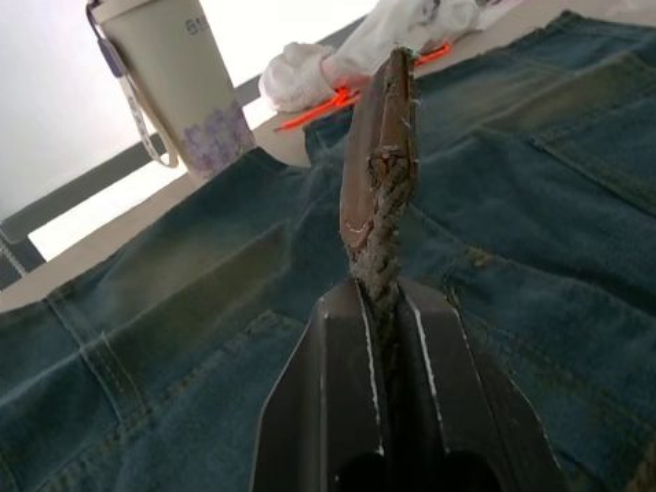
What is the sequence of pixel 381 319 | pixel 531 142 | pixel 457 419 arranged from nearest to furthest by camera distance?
pixel 457 419 → pixel 381 319 → pixel 531 142

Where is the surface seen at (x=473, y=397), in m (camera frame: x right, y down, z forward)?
(0.017, 0.018, 0.063)

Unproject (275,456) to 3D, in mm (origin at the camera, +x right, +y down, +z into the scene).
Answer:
(-6, 24, 61)

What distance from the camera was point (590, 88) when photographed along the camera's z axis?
356 mm

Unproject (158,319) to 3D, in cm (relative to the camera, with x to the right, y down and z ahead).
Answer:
(-9.7, 4.2, 31.0)

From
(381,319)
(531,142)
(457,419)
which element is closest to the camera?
(457,419)

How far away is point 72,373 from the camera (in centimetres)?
28.8

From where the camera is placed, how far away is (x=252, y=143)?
0.478m

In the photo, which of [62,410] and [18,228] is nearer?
[62,410]

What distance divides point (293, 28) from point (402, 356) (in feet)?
2.607

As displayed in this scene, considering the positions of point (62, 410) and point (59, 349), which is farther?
point (59, 349)

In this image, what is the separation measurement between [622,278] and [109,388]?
245 millimetres

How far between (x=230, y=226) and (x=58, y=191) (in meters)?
0.366

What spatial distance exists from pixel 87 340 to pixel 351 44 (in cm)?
42.9

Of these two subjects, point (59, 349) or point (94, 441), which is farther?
point (59, 349)

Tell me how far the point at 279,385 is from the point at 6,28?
70.6 cm

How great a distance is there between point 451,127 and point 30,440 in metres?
0.326

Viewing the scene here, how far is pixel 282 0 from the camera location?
78.5 centimetres

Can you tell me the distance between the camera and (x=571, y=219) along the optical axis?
24.9 centimetres

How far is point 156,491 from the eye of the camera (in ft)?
0.704

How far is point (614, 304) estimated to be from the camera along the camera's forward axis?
198 millimetres

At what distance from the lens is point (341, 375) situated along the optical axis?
66 mm

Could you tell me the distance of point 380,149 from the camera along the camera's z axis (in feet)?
0.289
